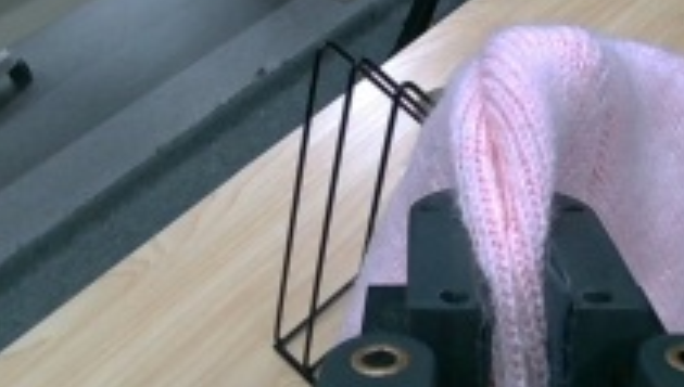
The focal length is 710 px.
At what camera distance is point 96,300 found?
1.695 feet

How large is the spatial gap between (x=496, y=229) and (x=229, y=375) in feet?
1.254

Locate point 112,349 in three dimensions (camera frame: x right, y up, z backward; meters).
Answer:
(-0.149, -0.103, -0.484)

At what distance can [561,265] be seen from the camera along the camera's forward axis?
0.085 meters

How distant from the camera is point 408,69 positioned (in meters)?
0.618

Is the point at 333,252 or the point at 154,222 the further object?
the point at 154,222

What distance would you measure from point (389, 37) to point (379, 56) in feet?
0.249

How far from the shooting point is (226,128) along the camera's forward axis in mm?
1576

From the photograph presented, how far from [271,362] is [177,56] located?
1.475 meters

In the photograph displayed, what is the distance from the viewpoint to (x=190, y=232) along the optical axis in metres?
0.543

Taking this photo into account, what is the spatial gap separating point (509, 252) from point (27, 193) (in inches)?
64.02

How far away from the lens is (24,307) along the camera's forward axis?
53.03 inches

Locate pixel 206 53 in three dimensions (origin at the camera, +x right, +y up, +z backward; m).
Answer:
(-0.324, 0.343, -1.790)

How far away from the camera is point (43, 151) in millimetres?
1658

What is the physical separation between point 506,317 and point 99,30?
204.8cm

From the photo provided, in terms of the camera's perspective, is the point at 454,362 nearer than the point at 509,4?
Yes

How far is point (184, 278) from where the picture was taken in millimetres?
512

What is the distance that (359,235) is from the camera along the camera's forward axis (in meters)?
0.502

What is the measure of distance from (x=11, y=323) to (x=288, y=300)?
102.6 cm

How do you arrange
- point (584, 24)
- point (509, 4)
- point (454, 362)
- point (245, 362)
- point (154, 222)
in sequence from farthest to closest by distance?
point (154, 222), point (509, 4), point (584, 24), point (245, 362), point (454, 362)

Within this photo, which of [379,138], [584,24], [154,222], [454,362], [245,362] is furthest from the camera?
[154,222]

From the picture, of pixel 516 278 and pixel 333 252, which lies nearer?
pixel 516 278

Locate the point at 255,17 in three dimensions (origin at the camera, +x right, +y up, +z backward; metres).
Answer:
(-0.214, 0.451, -1.862)
